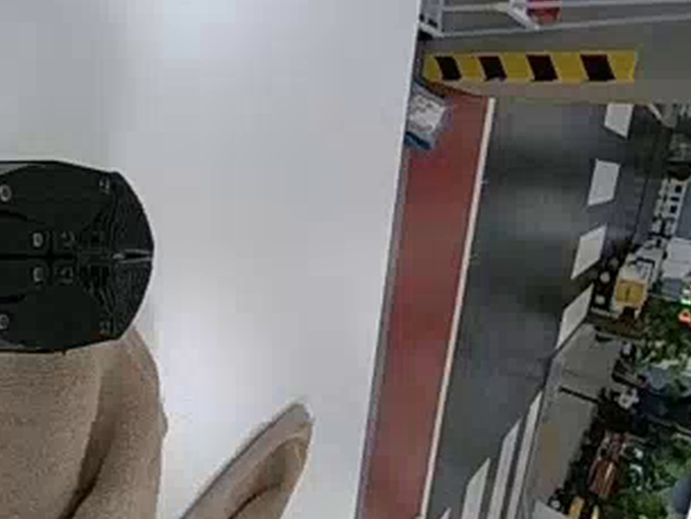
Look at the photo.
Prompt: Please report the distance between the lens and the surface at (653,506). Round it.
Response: 9.4 m.

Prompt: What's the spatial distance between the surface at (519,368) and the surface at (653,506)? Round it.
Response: 7.0 m.

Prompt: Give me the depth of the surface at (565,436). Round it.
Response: 8.0 m.

